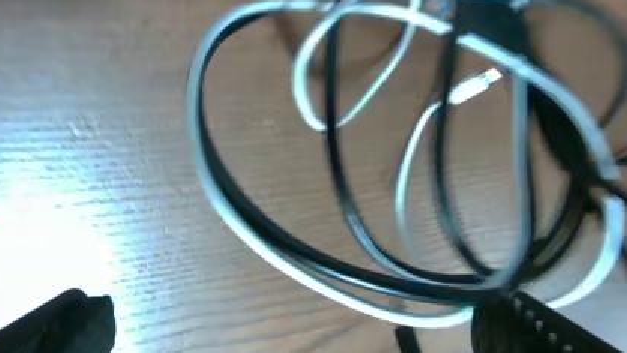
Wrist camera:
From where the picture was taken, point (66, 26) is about 16 cm away.
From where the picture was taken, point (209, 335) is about 24 cm away.
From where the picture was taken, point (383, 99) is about 24 cm away.
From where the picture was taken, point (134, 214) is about 20 cm away.
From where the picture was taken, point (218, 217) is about 22 cm away.
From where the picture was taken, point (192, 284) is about 22 cm away.
